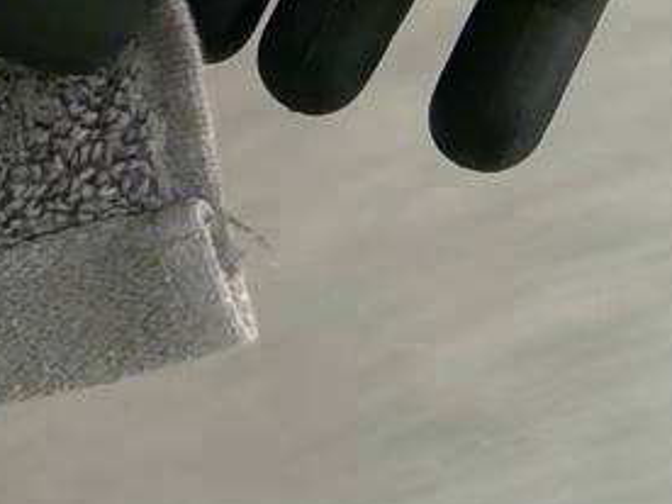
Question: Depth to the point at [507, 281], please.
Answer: 65.7 cm.

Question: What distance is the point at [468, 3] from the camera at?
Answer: 59.9 cm.

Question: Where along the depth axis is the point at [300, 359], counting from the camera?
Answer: 63.0 cm.

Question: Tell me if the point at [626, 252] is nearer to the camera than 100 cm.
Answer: Yes.

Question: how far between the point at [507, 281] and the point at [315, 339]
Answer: 13.3 cm.

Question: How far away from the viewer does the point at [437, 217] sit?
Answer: 63.1 cm.

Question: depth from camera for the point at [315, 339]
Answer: 63.0 cm.

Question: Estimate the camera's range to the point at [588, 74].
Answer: 63.5 cm.

